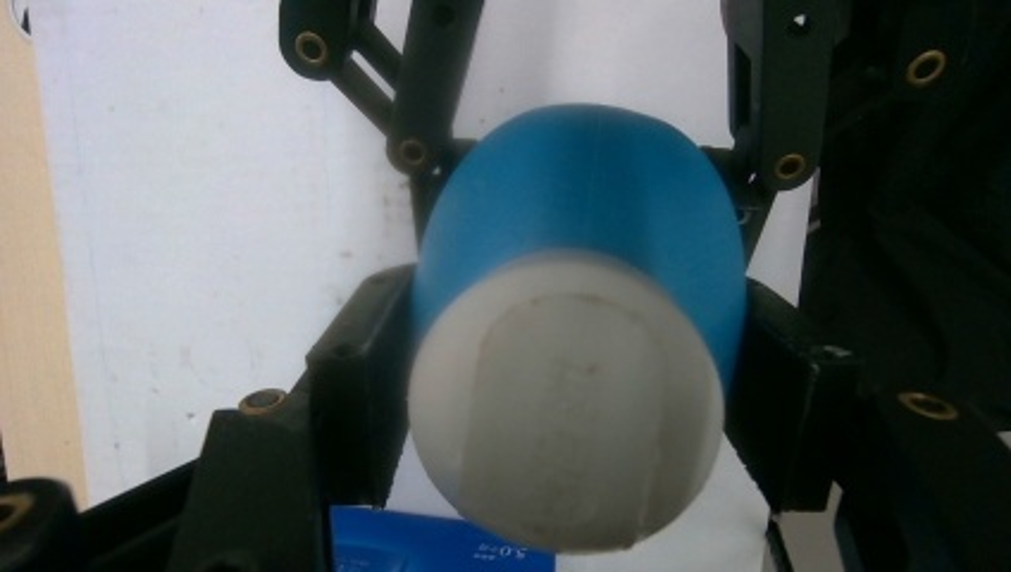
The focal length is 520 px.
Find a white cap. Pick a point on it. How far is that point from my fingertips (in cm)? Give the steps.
Where the fingertips would meet: pixel (549, 320), depth ~ 11.4 cm
White cap: pixel (566, 394), depth ~ 6.1 cm
Ahead = object depth - fingertip depth = 6.1 - 11.4 = -5.3 cm
Right of the fingertips ~ -0.3 cm
Down from the fingertips ~ 0.5 cm
Total distance = sqrt(ahead**2 + right**2 + down**2) = sqrt((-5.3)**2 + (-0.3)**2 + 0.5**2) = 5.3 cm
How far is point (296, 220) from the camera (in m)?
0.344
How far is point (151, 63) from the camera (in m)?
0.337
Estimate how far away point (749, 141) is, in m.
0.081
